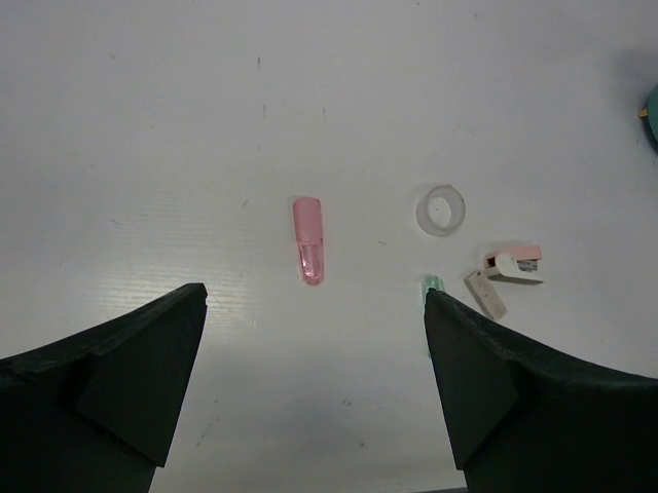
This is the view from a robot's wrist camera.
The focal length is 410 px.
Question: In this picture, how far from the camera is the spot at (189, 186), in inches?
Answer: 15.0 in

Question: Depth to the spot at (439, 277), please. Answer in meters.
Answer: 0.424 m

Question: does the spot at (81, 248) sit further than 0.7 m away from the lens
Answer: nope

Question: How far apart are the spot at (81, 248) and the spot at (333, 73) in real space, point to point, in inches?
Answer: 12.1 in

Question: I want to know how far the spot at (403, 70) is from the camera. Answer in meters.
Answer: 0.468 m

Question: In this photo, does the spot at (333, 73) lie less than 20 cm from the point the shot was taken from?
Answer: nope

